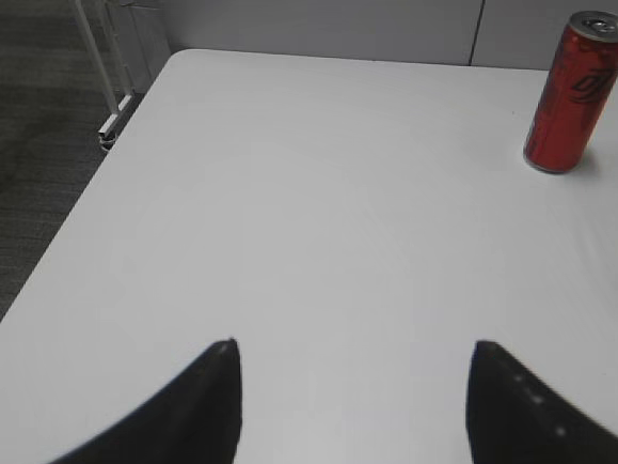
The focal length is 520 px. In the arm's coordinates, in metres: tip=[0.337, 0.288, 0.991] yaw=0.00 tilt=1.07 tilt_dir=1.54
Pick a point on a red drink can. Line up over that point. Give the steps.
Red drink can: at (593, 47)
Spot straight below the gripper: below the picture
Gap right in the picture ≈ 0.204 m
Gap up in the picture ≈ 0.354 m
Picture right, in the arm's axes = (cos(yaw), sin(yaw)) = (cos(0.00), sin(0.00)) = (1.000, 0.000)
Picture up, in the arm's axes = (-sin(yaw), cos(yaw)) = (0.000, 1.000)
Move = gap right × picture right + gap up × picture up = 0.204 × (1.000, 0.000) + 0.354 × (0.000, 1.000) = (0.204, 0.354) m
Target = tip + move = (0.337, 0.288) + (0.204, 0.354) = (0.541, 0.642) m
Distance to move = √(0.204² + 0.354²) = 0.409 m
Lined up already (within 0.02 m)? 0.409 ≥ 0.02, so no
